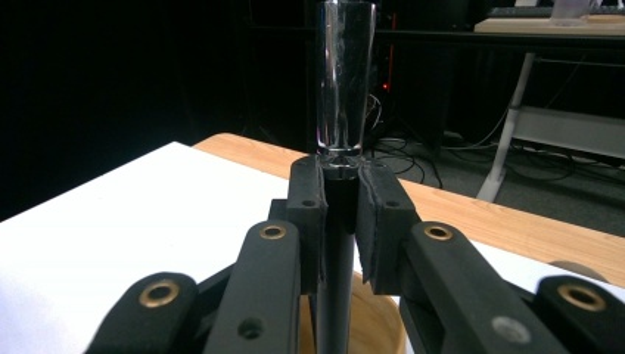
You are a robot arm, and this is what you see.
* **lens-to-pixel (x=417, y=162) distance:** 1.79m
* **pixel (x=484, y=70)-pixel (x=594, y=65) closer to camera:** Pixel (x=594, y=65)
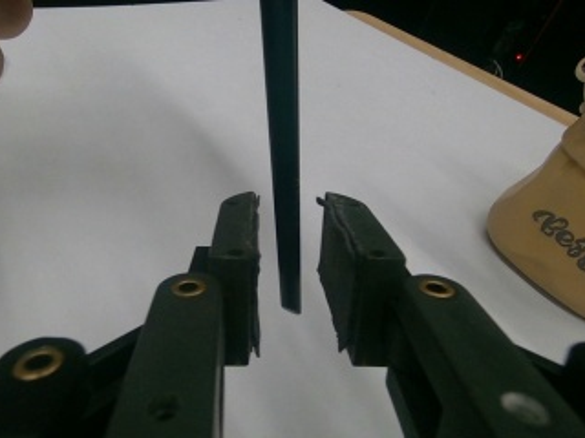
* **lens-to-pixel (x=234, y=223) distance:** 0.09m
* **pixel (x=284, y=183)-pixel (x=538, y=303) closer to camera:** Pixel (x=284, y=183)
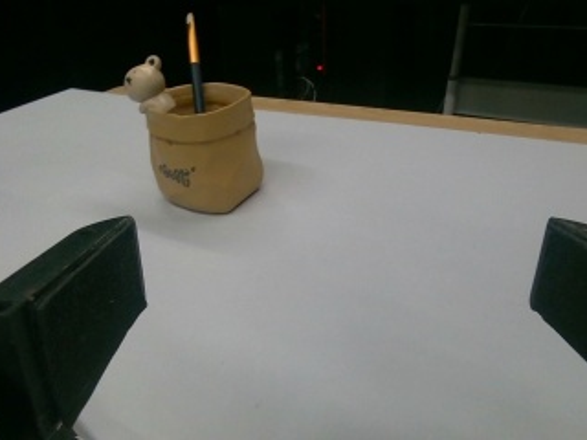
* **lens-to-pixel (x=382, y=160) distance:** 0.35m
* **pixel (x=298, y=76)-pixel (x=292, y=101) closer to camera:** Pixel (x=292, y=101)
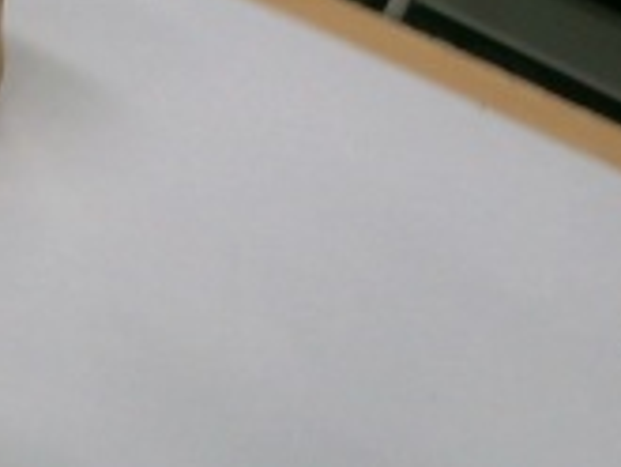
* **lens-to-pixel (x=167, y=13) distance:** 0.35m
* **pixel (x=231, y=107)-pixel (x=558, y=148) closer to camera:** Pixel (x=231, y=107)
